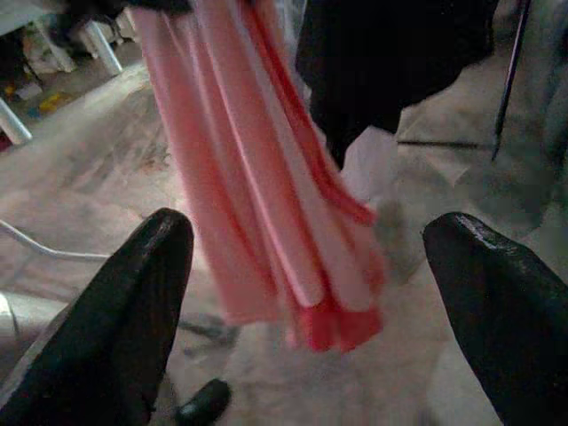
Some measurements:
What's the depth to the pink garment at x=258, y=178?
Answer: Estimated at 29.2 cm.
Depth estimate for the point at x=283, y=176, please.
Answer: 29.6 cm from the camera.
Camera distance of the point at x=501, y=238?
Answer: It's 7.8 cm away.
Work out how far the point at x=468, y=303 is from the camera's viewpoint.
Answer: Its depth is about 8.0 cm.
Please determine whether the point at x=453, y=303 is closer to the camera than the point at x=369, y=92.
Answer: yes
